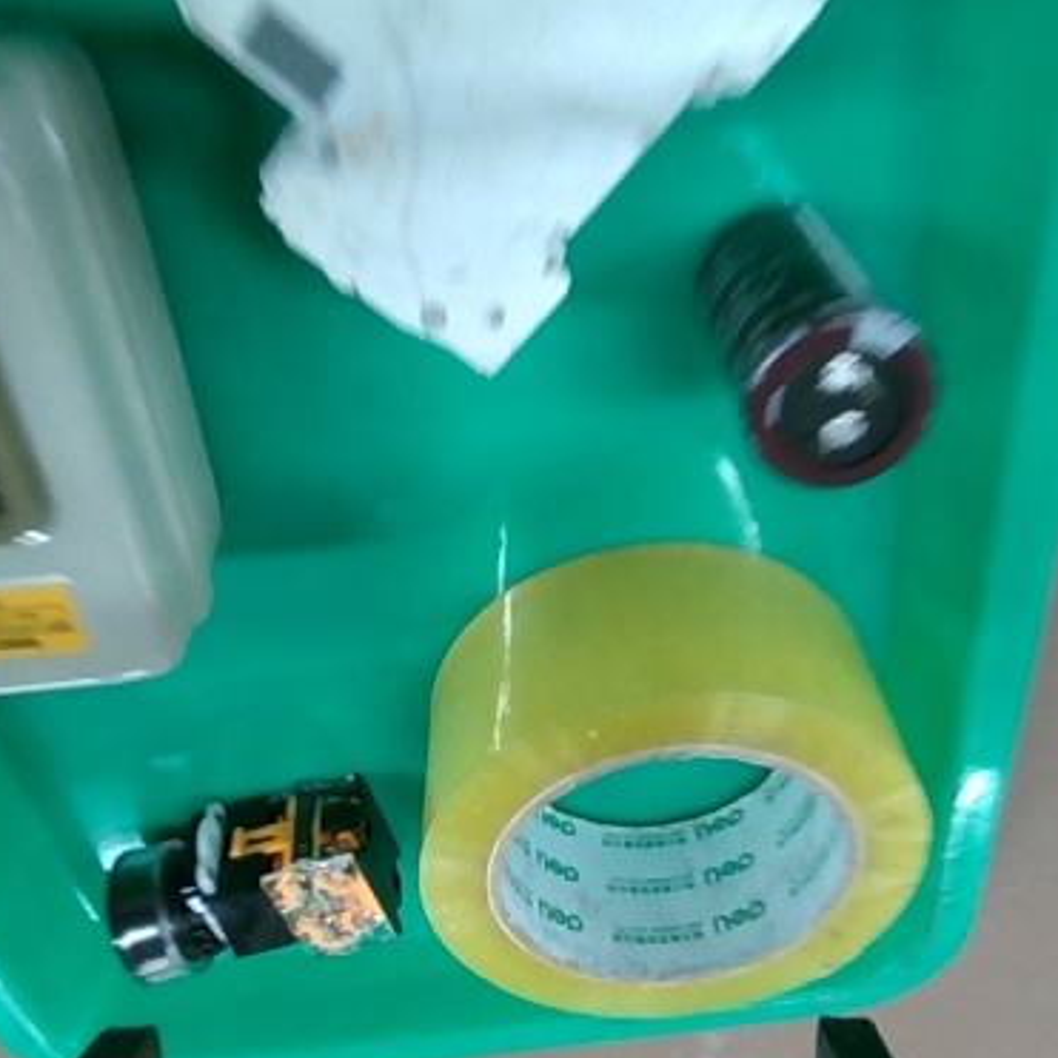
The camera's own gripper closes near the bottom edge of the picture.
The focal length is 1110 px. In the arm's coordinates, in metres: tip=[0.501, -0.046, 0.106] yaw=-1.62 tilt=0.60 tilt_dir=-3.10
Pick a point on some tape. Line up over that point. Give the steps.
Tape: pixel (628, 657)
Spot straight below the gripper: (488, 658)
Gap right in the image ≈ 0.029 m
Gap up in the image ≈ 0.007 m
Image right, in the arm's axes = (cos(yaw), sin(yaw)) = (cos(-1.62), sin(-1.62)) = (-0.049, -0.999)
Image up, in the arm's axes = (-sin(yaw), cos(yaw)) = (0.999, -0.049)
Move = gap right × image right + gap up × image up = 0.029 × (-0.049, -0.999) + 0.007 × (0.999, -0.049) = (0.006, -0.029) m
Goal = tip + move = (0.501, -0.046) + (0.006, -0.029) = (0.507, -0.075) m
Length of the move = √(0.006² + (-0.029)²) = 0.030 m
Lined up to begin with (within 0.02 m)? 0.030 ≥ 0.02, so no
